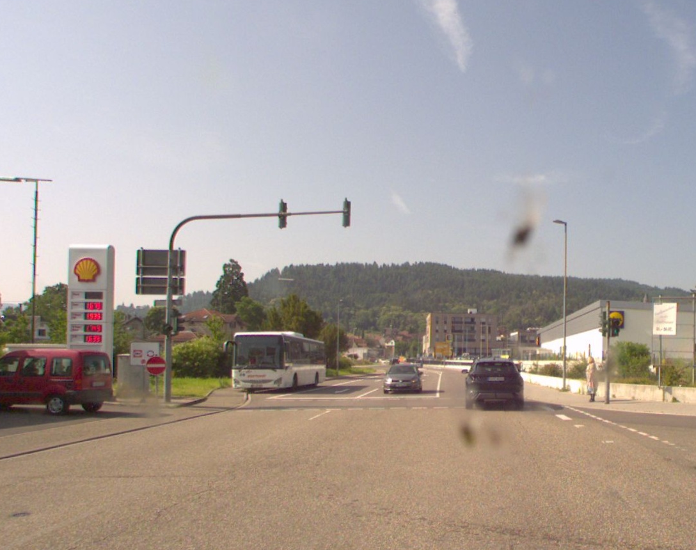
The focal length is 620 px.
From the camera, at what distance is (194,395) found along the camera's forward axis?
1004 inches

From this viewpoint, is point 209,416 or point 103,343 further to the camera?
point 103,343

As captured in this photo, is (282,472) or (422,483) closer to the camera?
(422,483)

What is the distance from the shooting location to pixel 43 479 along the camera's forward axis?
9.21 meters

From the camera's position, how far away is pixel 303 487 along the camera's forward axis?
7666 mm

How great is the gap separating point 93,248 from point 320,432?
12561 millimetres

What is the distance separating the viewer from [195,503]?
713cm

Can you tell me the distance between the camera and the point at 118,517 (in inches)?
259

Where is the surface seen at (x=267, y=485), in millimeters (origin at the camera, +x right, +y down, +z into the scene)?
(-948, 2611, 7913)

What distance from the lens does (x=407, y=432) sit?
13.1 meters

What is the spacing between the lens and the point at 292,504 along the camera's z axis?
22.1 feet

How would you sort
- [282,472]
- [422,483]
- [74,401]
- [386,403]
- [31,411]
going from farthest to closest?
[386,403] → [31,411] → [74,401] → [282,472] → [422,483]

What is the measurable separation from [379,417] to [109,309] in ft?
35.1

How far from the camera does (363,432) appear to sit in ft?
44.0

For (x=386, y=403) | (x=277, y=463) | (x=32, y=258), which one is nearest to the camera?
(x=277, y=463)

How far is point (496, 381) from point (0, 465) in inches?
480

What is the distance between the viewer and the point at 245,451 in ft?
36.1

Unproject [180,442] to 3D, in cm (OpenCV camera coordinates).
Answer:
(-314, 329, 1286)

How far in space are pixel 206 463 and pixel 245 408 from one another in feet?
39.7

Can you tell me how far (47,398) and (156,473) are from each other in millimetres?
10890

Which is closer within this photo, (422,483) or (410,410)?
(422,483)

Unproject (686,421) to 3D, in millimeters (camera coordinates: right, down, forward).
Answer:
(8219, 3441, 13477)

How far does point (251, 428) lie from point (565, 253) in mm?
18685
